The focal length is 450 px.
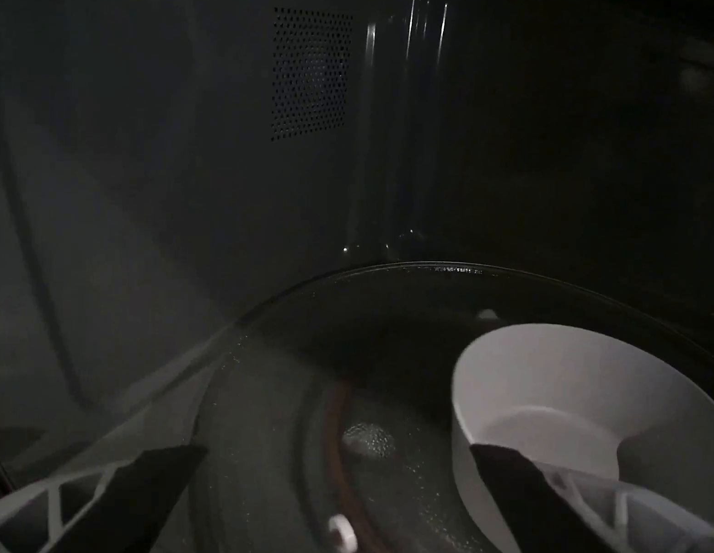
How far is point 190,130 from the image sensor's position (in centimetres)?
19.2

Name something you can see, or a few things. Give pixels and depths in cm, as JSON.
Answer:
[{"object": "white bowl", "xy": [600, 438], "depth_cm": 19.5}]

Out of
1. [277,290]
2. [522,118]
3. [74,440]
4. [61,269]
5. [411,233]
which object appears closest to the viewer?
[61,269]

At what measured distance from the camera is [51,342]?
6.25 inches

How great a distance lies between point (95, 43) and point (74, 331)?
0.107 meters

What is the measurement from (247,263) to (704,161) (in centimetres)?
29.8

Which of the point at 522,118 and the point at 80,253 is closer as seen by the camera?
the point at 80,253

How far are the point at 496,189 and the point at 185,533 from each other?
314 mm

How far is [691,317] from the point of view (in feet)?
1.012

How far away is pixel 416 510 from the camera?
17.0cm

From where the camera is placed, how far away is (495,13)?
0.305 m

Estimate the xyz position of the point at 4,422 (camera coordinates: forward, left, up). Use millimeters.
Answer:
(146, 135, -53)

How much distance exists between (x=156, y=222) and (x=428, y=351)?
0.164 meters

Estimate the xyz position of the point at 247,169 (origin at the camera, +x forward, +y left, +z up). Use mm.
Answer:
(232, 56, 56)

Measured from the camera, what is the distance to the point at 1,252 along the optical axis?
0.134 meters

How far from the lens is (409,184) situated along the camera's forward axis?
377mm

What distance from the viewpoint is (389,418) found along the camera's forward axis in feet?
0.697

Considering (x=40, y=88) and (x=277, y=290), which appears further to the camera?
(x=277, y=290)
